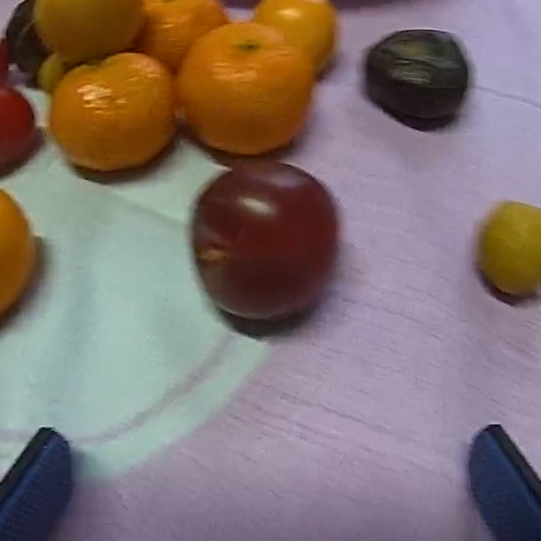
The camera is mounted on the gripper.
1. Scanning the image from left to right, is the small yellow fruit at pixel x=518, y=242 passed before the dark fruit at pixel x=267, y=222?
No
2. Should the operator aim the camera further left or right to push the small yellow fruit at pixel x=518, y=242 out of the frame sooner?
Left
